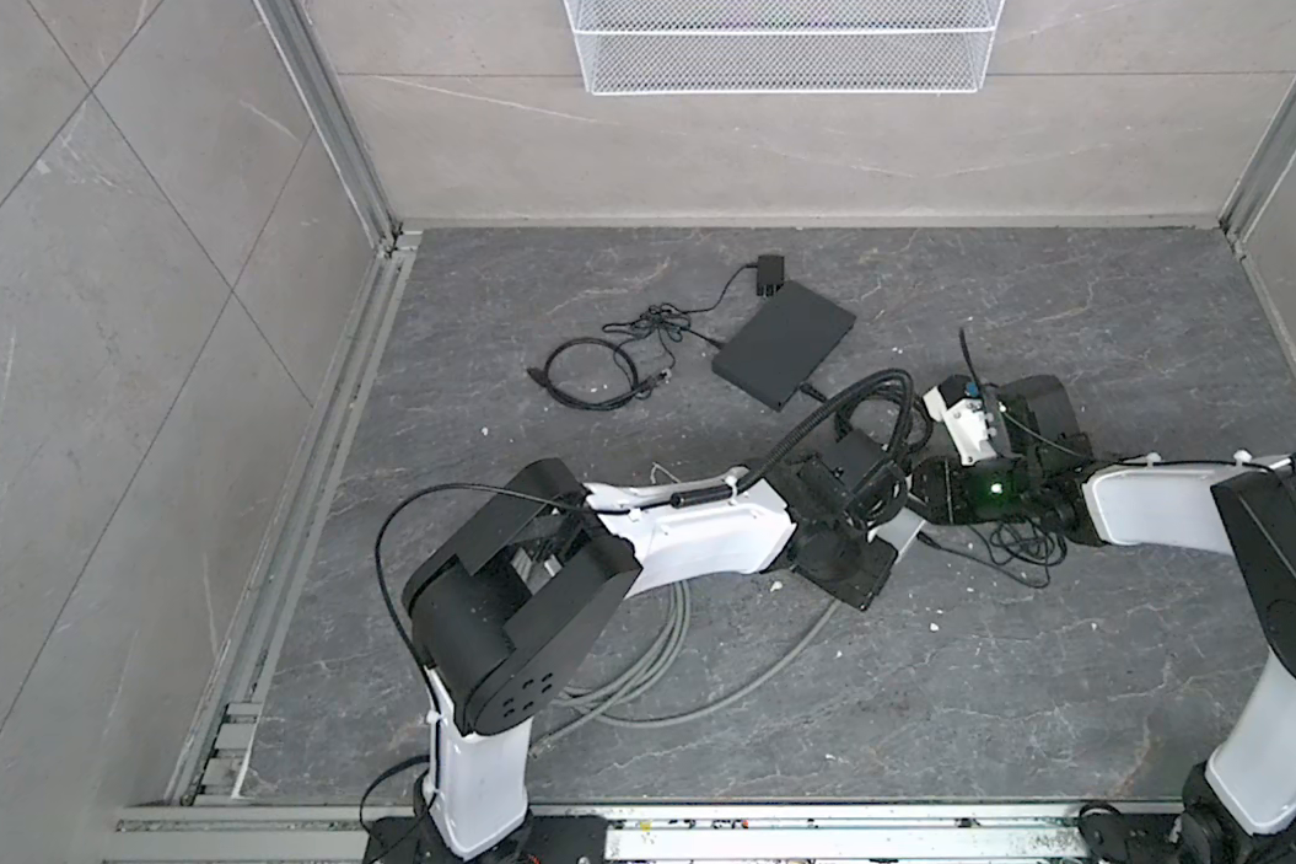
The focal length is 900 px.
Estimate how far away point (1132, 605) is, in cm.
90.0
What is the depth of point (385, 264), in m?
1.251
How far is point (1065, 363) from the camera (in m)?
1.092
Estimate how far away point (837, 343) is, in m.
1.093
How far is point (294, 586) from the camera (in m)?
0.929
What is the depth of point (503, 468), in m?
0.992
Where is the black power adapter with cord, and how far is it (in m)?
(770, 270), 1.172 m
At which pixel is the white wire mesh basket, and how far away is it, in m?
(862, 17), 0.909 m
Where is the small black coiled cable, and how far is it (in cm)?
(541, 373), 106.6 cm
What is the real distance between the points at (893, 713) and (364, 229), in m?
0.927
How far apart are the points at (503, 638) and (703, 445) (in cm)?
54.1
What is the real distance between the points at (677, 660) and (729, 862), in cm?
17.2
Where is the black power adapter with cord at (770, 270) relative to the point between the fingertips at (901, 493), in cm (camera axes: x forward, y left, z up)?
21.4, 13.9, 24.5
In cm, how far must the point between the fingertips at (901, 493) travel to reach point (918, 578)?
8.8
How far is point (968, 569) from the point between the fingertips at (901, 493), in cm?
10.2
